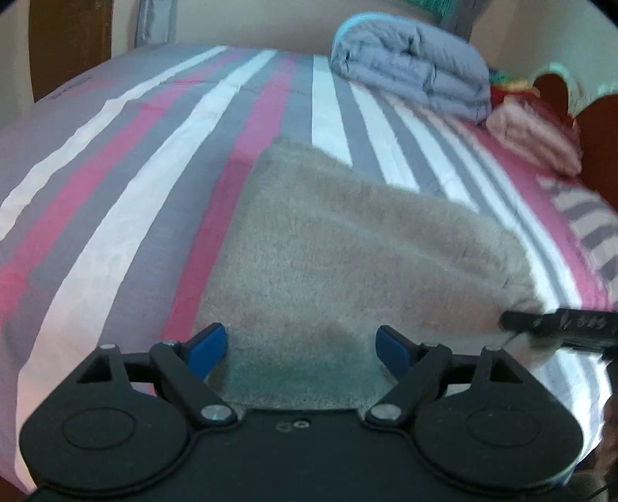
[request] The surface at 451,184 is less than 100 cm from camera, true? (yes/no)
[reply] Yes.
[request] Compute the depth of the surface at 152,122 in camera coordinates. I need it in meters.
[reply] I'd say 0.36 m.
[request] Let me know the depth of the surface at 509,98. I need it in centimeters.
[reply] 68 cm or so.
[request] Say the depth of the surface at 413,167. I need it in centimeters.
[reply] Its depth is about 41 cm.
